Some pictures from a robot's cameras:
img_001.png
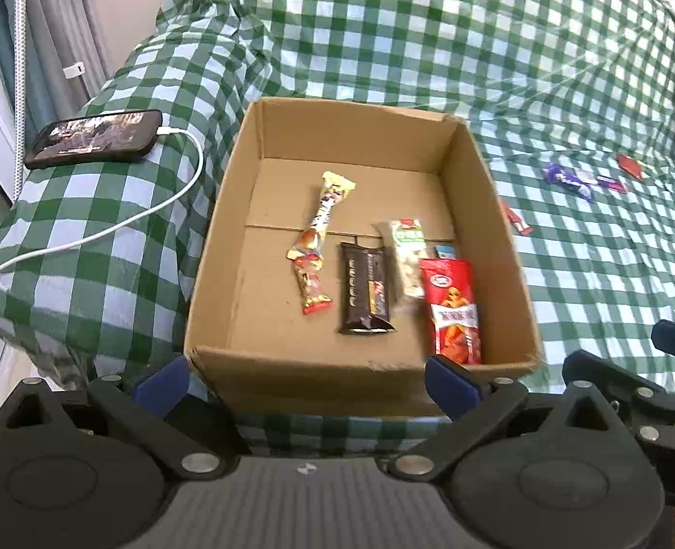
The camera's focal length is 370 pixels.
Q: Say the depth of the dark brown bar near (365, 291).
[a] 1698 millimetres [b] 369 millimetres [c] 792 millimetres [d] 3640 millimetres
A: b
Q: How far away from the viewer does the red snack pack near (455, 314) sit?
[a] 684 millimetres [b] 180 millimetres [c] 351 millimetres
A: c
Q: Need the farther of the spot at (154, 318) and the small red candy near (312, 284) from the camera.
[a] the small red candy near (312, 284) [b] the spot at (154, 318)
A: a
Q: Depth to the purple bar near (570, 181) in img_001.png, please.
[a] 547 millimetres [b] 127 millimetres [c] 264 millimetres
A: a
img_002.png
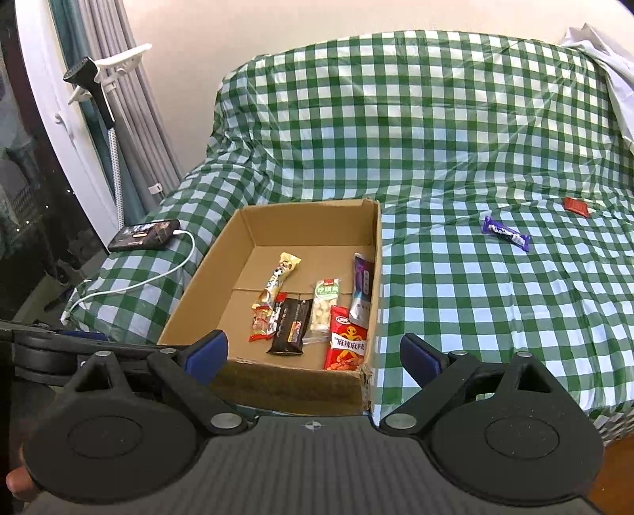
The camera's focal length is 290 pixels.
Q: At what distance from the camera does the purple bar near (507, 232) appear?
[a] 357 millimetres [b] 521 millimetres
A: b
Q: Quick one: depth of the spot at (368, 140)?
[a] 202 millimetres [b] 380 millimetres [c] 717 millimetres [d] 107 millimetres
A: c
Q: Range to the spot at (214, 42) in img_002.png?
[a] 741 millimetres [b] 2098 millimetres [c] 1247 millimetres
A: a
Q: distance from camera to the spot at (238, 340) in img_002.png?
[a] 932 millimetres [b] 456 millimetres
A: b
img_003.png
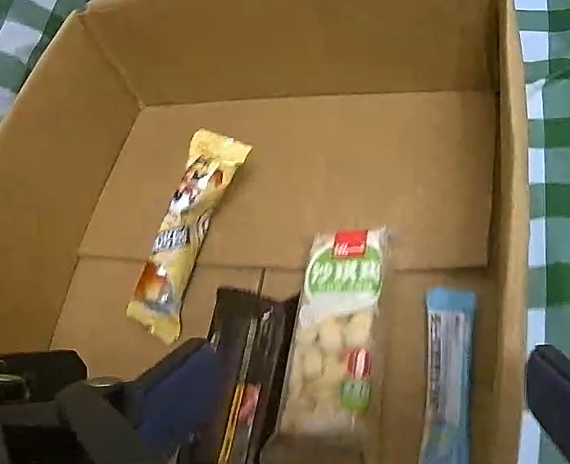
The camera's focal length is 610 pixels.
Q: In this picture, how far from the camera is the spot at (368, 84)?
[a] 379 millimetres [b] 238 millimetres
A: a
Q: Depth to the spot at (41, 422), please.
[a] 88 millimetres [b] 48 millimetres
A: a
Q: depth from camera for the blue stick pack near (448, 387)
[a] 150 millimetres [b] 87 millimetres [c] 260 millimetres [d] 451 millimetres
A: c
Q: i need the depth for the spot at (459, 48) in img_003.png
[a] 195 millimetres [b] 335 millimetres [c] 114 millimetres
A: b
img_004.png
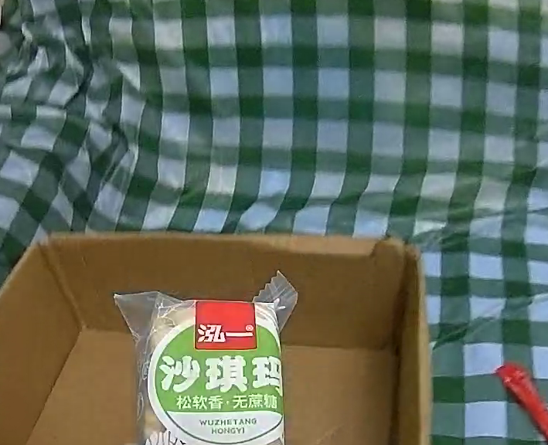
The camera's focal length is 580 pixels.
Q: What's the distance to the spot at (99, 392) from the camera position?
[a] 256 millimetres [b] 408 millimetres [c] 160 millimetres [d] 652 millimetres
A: b
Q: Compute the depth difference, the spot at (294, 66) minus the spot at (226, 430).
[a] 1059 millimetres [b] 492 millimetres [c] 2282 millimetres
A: b
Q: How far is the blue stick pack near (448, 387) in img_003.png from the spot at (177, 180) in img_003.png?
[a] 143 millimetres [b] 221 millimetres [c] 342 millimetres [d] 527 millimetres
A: b
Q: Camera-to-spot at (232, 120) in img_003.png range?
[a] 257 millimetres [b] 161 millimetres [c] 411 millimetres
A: c
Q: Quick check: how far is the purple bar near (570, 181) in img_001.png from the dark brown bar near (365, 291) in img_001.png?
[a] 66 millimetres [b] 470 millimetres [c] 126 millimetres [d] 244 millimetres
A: b
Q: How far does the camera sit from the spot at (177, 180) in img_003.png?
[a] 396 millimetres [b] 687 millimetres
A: a
